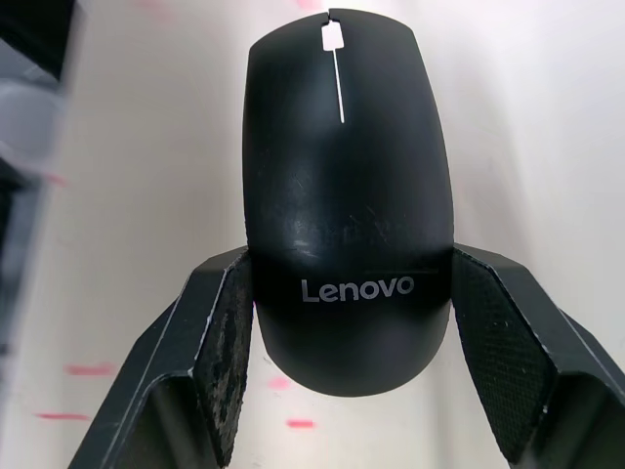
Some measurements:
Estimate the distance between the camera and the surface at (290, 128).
97 mm.
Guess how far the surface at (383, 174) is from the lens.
91 mm.
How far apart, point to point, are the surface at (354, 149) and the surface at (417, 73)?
36 mm.
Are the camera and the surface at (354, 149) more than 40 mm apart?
Yes.
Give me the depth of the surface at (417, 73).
108 mm.
